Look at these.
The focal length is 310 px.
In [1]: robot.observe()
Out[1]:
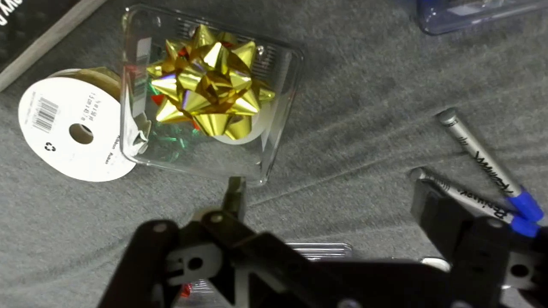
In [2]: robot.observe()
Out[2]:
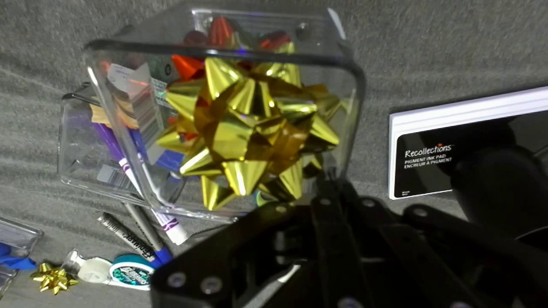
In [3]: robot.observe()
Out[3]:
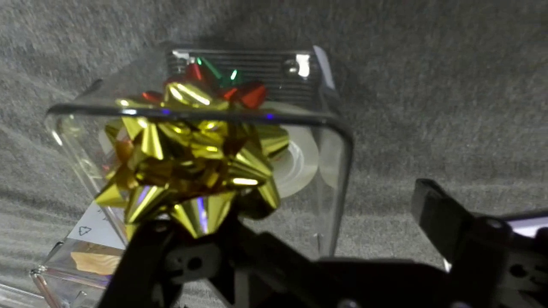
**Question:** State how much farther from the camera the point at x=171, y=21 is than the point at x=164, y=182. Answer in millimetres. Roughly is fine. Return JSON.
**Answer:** {"estimate_mm": 50}

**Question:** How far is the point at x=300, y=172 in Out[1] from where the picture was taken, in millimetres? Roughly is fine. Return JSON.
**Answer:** {"estimate_mm": 313}

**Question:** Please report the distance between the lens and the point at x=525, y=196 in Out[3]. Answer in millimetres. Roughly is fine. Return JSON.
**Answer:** {"estimate_mm": 216}

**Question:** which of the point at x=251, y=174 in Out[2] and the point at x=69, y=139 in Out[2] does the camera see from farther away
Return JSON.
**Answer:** {"estimate": "point at x=69, y=139 in Out[2]"}

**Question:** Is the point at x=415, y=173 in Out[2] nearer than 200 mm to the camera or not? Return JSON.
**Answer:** {"estimate": false}

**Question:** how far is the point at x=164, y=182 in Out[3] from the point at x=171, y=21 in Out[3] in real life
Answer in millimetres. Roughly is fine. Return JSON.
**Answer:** {"estimate_mm": 92}

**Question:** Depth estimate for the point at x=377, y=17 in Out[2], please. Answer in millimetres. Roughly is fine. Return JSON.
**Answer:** {"estimate_mm": 265}

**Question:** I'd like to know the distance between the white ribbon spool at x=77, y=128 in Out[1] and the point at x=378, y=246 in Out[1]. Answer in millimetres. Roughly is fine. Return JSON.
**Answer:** {"estimate_mm": 340}

